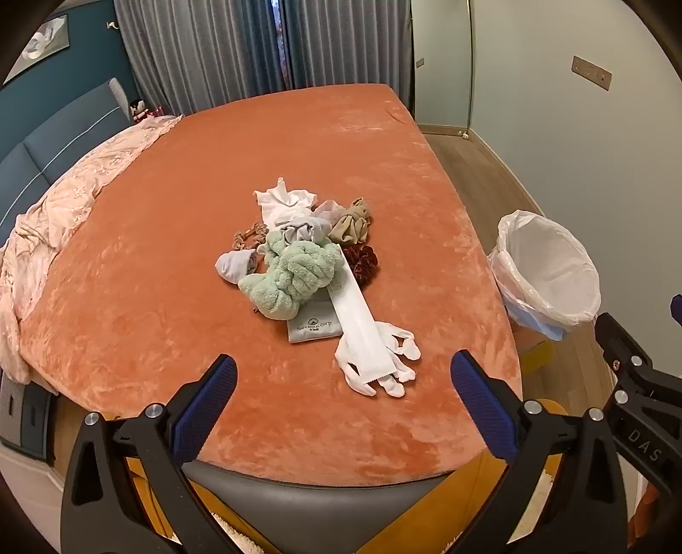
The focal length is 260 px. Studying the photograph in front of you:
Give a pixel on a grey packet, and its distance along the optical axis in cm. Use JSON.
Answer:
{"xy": [313, 326], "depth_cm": 36.3}

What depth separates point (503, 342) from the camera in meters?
0.326

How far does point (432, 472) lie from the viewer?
241 mm

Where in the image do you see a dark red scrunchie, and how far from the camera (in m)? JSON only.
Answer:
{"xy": [362, 262], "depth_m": 0.403}

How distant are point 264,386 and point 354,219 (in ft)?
1.008

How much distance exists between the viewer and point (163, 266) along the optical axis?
0.472 m

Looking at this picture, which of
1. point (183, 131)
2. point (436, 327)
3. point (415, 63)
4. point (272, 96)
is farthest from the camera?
point (415, 63)

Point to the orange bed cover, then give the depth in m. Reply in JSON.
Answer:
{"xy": [298, 149], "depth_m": 0.720}

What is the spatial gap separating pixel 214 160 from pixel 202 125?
2.063 feet

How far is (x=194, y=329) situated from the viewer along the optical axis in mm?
374

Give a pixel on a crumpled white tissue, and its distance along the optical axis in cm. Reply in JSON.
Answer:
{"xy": [283, 204], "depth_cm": 54.9}

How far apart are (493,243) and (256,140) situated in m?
1.113

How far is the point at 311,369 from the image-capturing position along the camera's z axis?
32.7 cm

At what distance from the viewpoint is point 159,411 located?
6.5 cm

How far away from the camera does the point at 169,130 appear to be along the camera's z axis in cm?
122.8

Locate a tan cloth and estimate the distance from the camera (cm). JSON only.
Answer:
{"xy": [349, 226], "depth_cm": 44.0}

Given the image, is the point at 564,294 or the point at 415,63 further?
the point at 415,63

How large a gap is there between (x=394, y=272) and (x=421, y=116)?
2.028 metres

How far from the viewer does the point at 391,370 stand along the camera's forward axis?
0.296 meters

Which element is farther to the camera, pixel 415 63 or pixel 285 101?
pixel 415 63

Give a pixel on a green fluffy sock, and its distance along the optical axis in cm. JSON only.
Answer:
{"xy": [290, 275], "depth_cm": 33.2}

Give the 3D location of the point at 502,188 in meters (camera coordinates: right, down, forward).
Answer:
(1.010, -0.558, 1.361)

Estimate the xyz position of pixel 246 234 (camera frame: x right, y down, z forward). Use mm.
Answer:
(-190, -85, 493)
